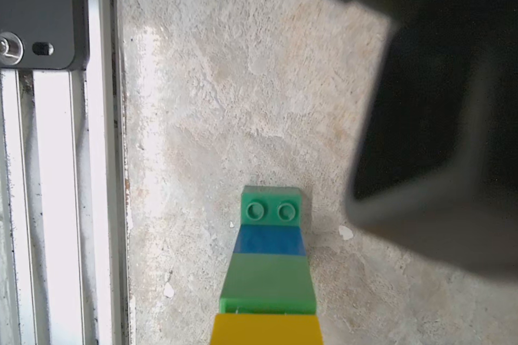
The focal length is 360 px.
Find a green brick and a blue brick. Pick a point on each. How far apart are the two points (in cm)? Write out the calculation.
Green brick: at (271, 205), depth ≈ 19.5 cm
Blue brick: at (260, 238), depth ≈ 17.6 cm
Gap across the image ≈ 1.4 cm
Depth gap = 19.5 − 17.6 = 1.9 cm
Straight-line distance = √(gap across the image² + depth gap²) = √(1.4² + 1.9²) = 2.4 cm
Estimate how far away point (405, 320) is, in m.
0.217
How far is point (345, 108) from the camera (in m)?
0.200
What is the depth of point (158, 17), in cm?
19.6
